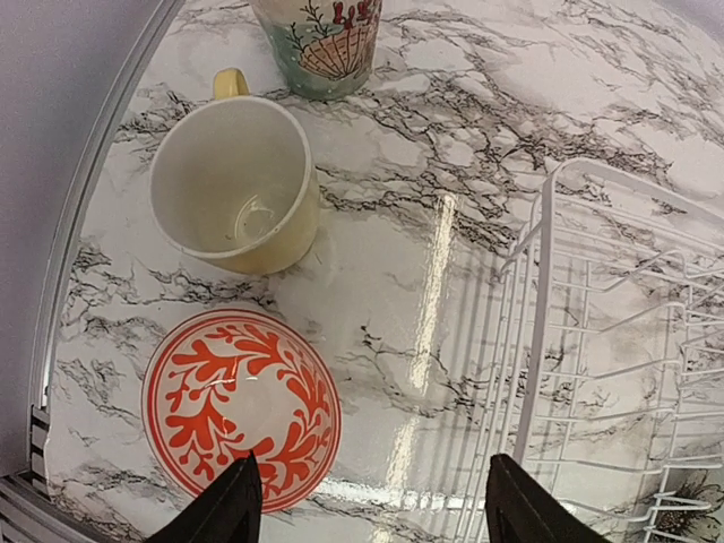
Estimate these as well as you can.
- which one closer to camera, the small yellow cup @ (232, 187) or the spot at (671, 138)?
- The small yellow cup @ (232, 187) is closer.
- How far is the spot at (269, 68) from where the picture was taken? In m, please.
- The spot at (269, 68) sits about 0.280 m away.
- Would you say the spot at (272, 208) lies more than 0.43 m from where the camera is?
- no
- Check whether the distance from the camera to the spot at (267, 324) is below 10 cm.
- no
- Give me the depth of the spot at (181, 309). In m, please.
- Approximately 0.249 m.
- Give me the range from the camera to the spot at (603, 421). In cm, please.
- I'd estimate 24.1 cm.
